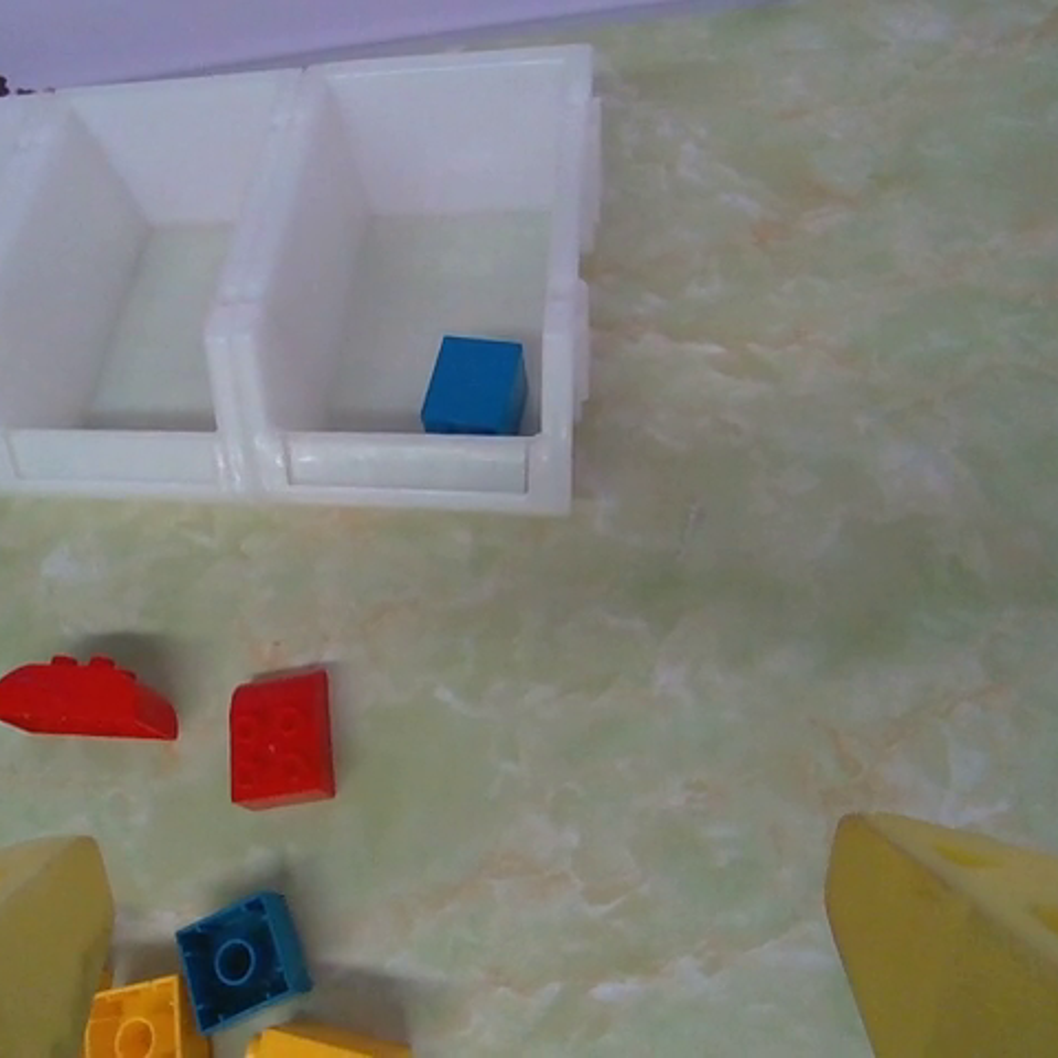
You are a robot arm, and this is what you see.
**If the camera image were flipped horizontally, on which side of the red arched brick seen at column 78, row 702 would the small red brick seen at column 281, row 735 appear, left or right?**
left

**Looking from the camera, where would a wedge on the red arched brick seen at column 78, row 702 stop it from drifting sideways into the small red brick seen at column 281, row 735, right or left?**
right

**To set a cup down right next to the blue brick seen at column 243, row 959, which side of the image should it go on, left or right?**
left

